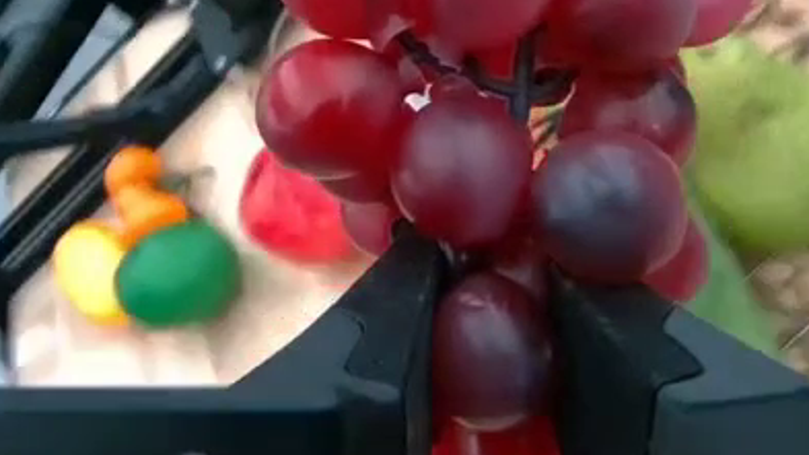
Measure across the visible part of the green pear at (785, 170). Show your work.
True size ≈ 7.7 cm
Opposite edges: (759, 48), (803, 249)
Apparent size = √((803 - 759)² + (249 - 48)²) = 206 px
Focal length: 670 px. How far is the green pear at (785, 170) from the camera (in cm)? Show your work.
Distance = focal length × true size / apparent size = 670 × 7.7 / 206 = 25.0 cm
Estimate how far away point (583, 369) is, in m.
0.08
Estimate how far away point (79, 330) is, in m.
0.53
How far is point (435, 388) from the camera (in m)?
0.08
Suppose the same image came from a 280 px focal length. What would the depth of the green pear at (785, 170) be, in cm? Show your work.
Distance = focal length × true size / apparent size = 280 × 7.7 / 206 = 10.5 cm
